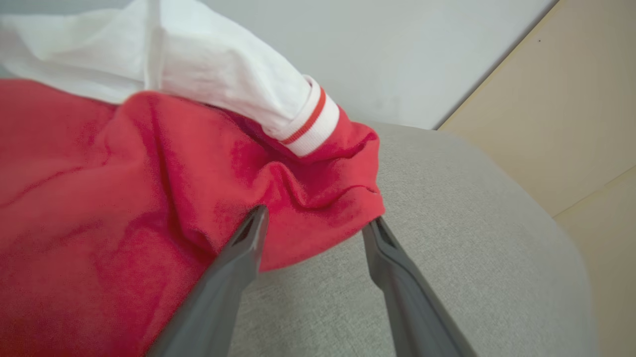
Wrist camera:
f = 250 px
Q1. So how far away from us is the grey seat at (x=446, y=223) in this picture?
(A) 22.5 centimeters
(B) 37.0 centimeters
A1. A

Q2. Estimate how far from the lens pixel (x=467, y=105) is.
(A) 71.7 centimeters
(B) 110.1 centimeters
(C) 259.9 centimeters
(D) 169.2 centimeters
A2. A

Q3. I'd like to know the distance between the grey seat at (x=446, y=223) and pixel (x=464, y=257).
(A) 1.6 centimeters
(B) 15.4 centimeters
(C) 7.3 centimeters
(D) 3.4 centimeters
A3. D

